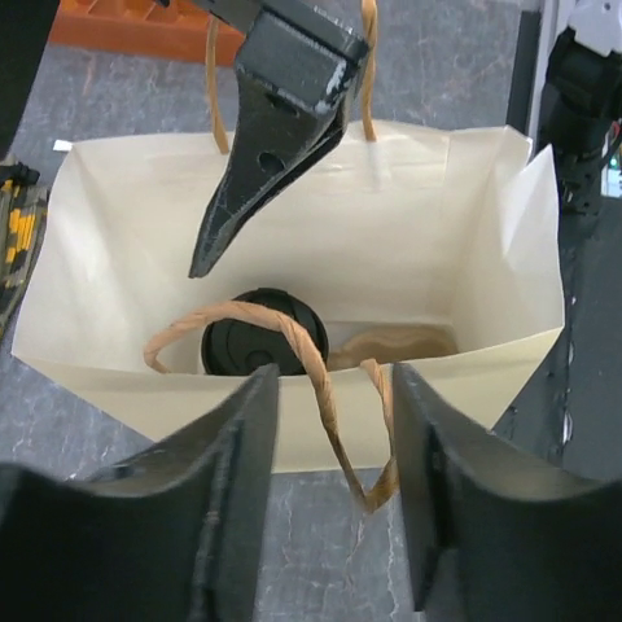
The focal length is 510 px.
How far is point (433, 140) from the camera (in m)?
0.25
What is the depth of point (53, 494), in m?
0.04
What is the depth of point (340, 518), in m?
0.41
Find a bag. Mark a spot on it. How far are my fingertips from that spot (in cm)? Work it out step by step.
Where the fingertips would meet: pixel (333, 376), depth ≈ 14.9 cm
Bag: pixel (423, 226), depth ≈ 31.3 cm
Forward = object depth - fingertip depth = 31.3 - 14.9 = 16.4 cm
Right of the fingertips ≈ 5.3 cm
Down from the fingertips ≈ -7.2 cm
Total distance = sqrt(forward^2 + right^2 + down^2) = sqrt(16.4^2 + 5.3^2 + (-7.2)^2) = 18.7 cm
